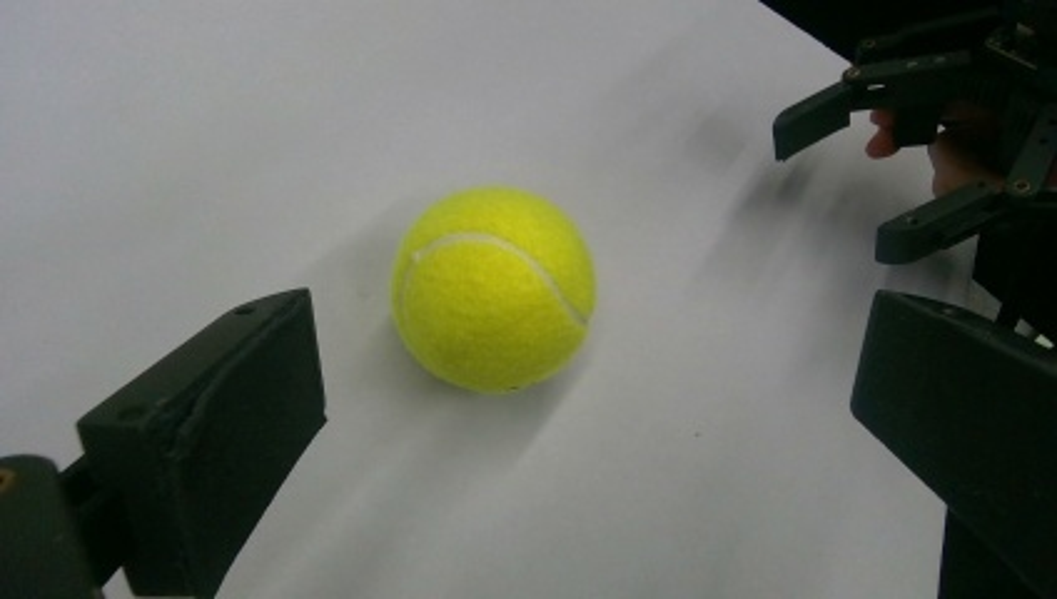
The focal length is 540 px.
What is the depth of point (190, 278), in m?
0.182
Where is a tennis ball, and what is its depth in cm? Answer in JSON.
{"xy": [494, 270], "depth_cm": 14.7}
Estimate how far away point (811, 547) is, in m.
0.206
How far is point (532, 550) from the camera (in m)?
0.174
